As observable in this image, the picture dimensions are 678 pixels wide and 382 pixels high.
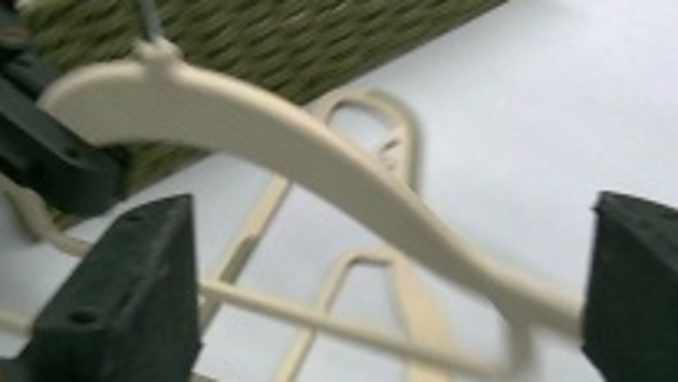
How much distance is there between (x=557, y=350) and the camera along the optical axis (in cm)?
27.3

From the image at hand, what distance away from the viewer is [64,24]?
0.347m

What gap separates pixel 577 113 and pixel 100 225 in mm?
267

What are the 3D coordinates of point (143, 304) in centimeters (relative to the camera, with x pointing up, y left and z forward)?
(-1.3, 2.3, 8.2)

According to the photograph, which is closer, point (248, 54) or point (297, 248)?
point (297, 248)

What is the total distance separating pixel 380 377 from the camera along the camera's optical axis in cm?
27.9

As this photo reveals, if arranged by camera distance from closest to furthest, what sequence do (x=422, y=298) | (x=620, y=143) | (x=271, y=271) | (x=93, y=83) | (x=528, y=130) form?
(x=93, y=83)
(x=422, y=298)
(x=271, y=271)
(x=620, y=143)
(x=528, y=130)

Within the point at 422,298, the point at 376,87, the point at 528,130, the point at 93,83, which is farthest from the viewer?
the point at 376,87

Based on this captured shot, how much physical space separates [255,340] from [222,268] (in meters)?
0.052

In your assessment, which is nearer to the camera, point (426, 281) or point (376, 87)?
point (426, 281)

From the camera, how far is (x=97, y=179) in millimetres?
180

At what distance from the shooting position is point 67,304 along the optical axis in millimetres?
79

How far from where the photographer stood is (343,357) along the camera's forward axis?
0.953ft

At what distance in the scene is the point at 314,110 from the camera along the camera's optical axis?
0.433 meters

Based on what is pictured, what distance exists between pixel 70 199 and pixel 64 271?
0.205 metres

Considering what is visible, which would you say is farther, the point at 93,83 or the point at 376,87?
the point at 376,87

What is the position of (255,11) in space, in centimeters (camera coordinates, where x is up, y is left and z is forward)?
(10.0, 4.7, 39.9)

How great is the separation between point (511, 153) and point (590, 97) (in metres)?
0.065

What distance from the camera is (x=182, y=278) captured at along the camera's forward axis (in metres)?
0.104

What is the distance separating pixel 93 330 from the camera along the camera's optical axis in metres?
0.073

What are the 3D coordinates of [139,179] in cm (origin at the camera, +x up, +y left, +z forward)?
(0.6, 11.3, 40.4)

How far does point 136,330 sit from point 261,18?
0.345 meters

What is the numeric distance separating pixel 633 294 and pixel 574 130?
0.296m
